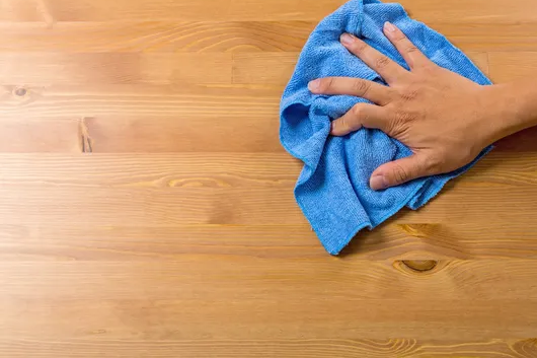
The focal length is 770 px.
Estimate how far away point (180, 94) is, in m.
0.849
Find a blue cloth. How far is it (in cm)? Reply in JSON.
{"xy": [361, 148], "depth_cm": 80.1}
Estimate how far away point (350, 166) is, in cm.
81.3
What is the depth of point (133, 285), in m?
0.791
